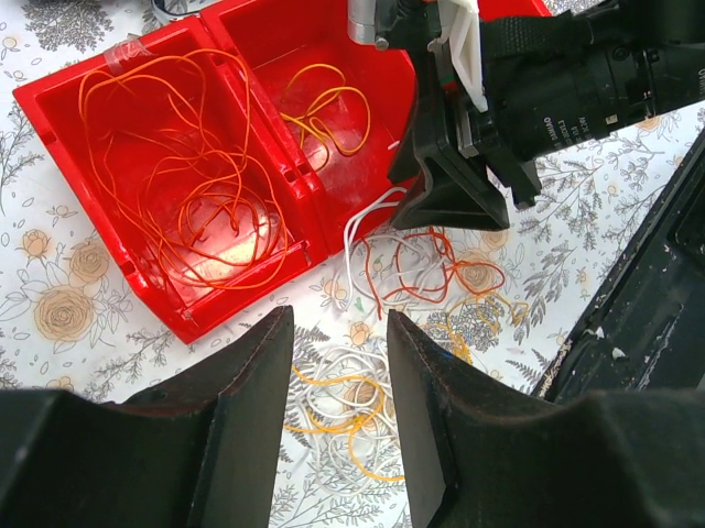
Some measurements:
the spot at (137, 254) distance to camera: 27 cm
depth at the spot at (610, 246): 41 cm
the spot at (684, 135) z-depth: 45 cm
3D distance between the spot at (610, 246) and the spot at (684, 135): 16 cm
